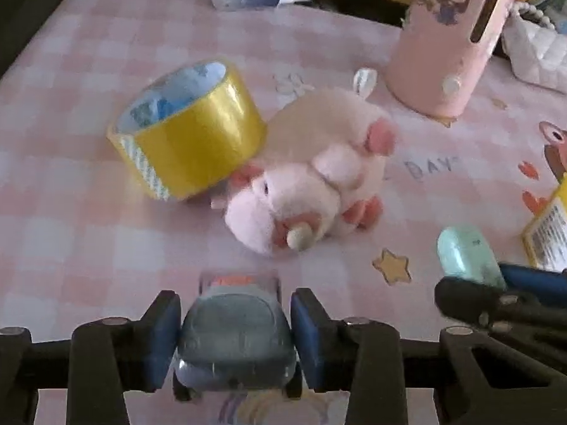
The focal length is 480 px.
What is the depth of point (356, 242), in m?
0.29
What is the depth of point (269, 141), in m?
0.26
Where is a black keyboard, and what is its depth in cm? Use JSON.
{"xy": [4, 2], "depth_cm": 36.2}
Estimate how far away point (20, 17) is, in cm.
36.7
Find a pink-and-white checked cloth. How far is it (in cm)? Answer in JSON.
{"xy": [35, 192], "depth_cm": 27.2}
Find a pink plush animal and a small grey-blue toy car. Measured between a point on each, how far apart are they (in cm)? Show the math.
Pink plush animal: at (311, 180), depth ≈ 24.1 cm
Small grey-blue toy car: at (234, 341), depth ≈ 11.7 cm
Difference in the image plane ≈ 5.7 cm
Depth difference = 24.1 - 11.7 = 12.4 cm
Total distance = √(difference in the image plane² + depth difference²) = √(5.7² + 12.4²) = 13.6 cm
